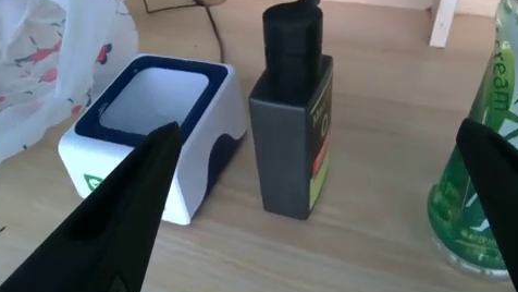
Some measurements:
Tell me how wide the black cap @ 293,43 is. No need to be exact. 0.03 metres.
How long is the black cap @ 293,43, as best you can tell? No need to be exact. 0.05 metres.
Is the black cap @ 293,43 or the white plastic shopping bag @ 14,49 the nearer one? The black cap.
Taking depth into account, what's the distance between the white plastic shopping bag @ 14,49 and the black cap @ 293,43? No need to be exact. 0.46 metres.
